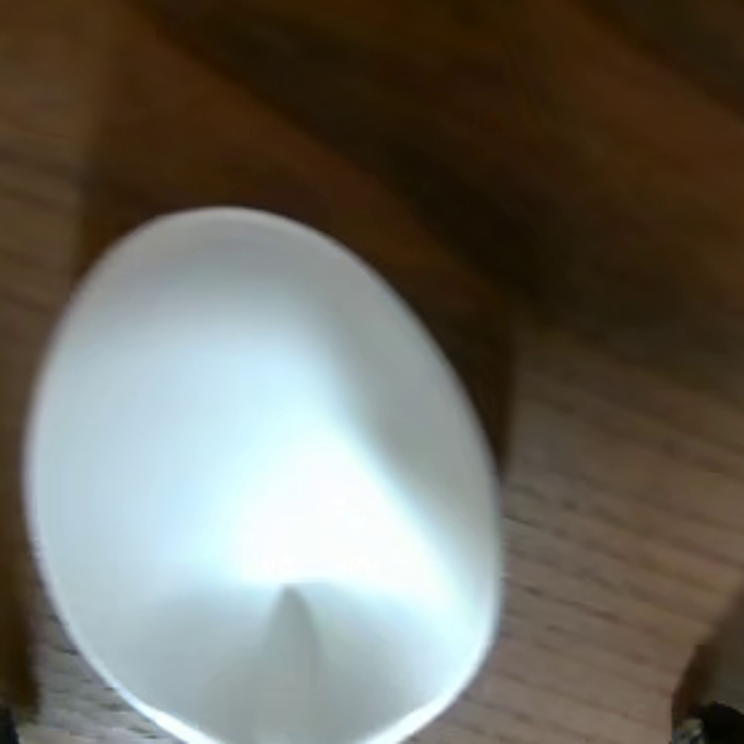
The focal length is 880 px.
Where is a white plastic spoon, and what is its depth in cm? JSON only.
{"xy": [259, 471], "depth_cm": 7.2}
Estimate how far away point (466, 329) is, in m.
0.073
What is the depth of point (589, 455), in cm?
8.0
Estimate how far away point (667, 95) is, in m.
0.062
